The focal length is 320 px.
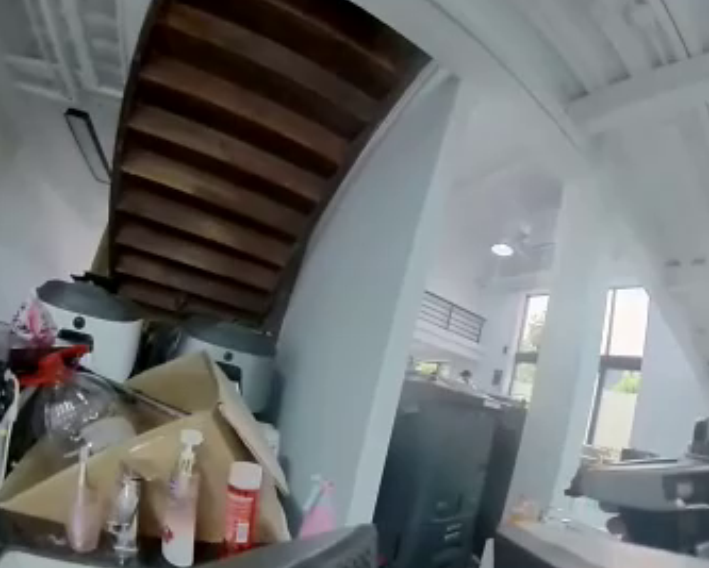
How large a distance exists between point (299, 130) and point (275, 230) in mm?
677

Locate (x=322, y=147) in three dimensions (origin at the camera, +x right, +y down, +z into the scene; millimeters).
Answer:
(-191, -758, 1846)

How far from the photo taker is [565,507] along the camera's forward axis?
3.248 feet

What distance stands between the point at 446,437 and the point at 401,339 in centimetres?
47.3

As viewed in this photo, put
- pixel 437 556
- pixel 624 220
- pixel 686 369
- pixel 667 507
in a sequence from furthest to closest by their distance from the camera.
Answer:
pixel 686 369 → pixel 624 220 → pixel 437 556 → pixel 667 507

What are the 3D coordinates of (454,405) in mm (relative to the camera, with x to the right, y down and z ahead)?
(393, 481, 1175)

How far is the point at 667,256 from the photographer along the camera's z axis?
2134 millimetres

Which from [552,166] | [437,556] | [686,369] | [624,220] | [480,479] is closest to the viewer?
[437,556]

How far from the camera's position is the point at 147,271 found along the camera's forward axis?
236.1 centimetres

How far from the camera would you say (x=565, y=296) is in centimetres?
141.6

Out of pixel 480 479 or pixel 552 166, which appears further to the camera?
pixel 552 166

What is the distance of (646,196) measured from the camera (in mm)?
1766

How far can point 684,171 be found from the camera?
4.622 ft

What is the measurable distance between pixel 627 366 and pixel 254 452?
5797 millimetres

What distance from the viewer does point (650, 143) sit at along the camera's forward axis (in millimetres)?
1424

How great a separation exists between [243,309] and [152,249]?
2.657 feet

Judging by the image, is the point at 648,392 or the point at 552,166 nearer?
the point at 552,166

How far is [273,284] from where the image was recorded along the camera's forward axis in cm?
255.6

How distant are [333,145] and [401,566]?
2112 millimetres

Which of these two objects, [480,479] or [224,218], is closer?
[480,479]

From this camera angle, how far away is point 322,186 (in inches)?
81.53

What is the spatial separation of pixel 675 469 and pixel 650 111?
1.753 meters

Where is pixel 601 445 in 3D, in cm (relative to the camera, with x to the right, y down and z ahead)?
(397.4, 248.5, 372.5)
